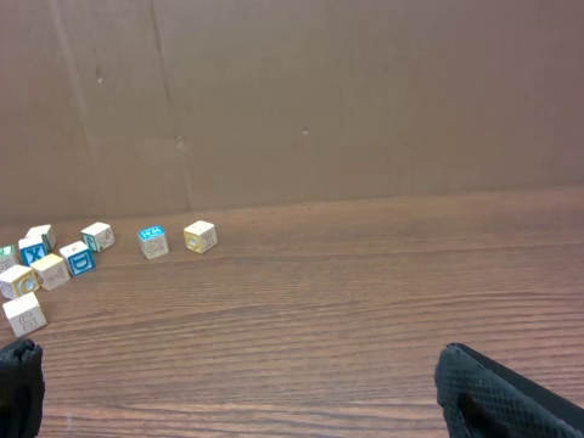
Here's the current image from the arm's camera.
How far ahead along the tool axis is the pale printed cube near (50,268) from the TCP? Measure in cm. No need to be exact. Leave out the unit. 33
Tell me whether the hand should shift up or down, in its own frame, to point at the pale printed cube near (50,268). down
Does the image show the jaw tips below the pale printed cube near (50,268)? yes
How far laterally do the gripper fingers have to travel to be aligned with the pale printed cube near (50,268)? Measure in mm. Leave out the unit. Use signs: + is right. -241
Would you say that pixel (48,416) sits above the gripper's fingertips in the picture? no
